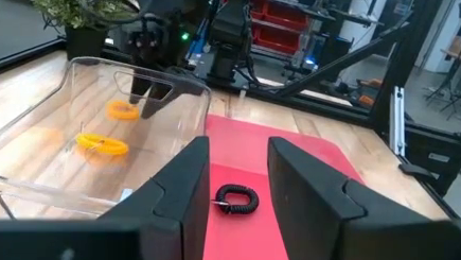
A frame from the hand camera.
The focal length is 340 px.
With a gradient filter shading the upper part of the frame, which of the black coiled keychain at (231, 188) or the orange spring keychain at (123, 111) receives heavier shading? -> the orange spring keychain
If this image were a map with north pointing up, which of the black coiled keychain at (231, 188) or the orange spring keychain at (123, 111) would lie further north? -> the orange spring keychain
If a cloth were dragged sideways across the view toward the right, which would be the final one it met, the orange spring keychain at (123, 111) or the black coiled keychain at (231, 188)? -> the black coiled keychain
If someone pokes the right side of the orange spring keychain at (123, 111) from the camera's perspective, does it slide farther or closer with respect to the black coiled keychain at (231, 188)? -> farther
